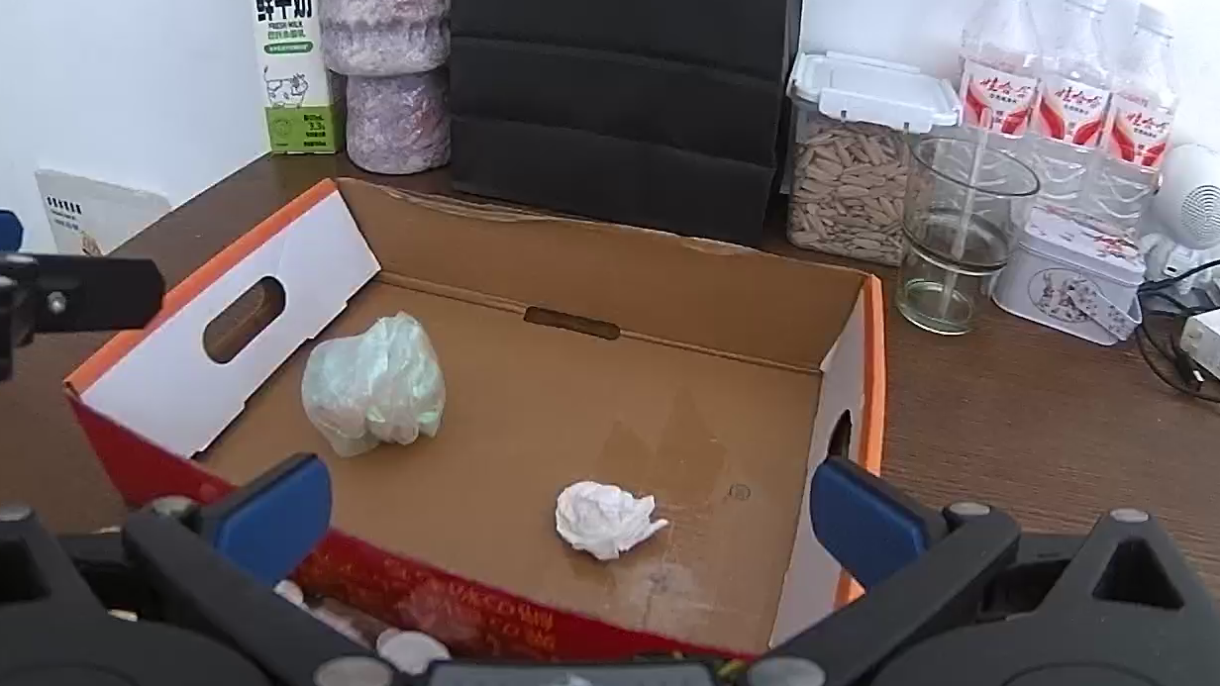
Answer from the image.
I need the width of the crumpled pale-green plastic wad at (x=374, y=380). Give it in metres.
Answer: approx. 0.067m
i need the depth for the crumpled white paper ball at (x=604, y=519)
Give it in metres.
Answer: approx. 0.302m
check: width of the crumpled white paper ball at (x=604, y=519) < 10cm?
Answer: yes
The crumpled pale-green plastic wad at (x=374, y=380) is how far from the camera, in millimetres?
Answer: approx. 320mm
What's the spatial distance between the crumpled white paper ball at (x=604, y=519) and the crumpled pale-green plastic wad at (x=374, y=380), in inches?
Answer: approx. 4.6in
